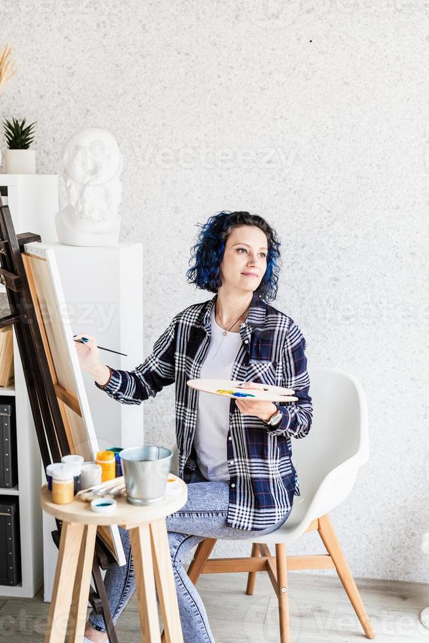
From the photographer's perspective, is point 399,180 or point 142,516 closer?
point 142,516

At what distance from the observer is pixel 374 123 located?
2443 millimetres

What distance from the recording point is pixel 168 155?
2562 millimetres

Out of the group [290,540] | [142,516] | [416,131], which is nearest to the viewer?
[142,516]

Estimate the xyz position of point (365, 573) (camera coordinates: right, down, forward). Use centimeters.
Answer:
(59, 99, 268)

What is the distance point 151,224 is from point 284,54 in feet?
2.57

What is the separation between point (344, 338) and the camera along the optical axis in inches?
101

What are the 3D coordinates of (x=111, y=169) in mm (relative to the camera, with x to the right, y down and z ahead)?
(-332, -492, 2205)

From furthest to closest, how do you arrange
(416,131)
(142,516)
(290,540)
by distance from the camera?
(416,131) > (290,540) > (142,516)

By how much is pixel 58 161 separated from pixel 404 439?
67.0 inches

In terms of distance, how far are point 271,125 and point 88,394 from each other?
3.84ft

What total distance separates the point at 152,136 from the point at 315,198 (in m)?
0.65

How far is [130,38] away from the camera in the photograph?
252 cm

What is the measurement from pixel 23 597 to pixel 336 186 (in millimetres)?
1906

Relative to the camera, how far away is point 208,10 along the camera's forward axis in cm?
247

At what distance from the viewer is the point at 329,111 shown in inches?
96.8

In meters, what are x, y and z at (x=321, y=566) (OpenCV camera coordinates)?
(0.36, 0.82, 2.27)

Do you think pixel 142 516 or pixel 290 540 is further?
pixel 290 540

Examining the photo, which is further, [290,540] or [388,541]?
[388,541]

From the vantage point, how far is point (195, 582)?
2.25 m

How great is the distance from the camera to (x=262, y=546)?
2.47 meters

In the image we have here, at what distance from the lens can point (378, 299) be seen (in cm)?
253

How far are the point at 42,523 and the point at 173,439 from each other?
1.92ft
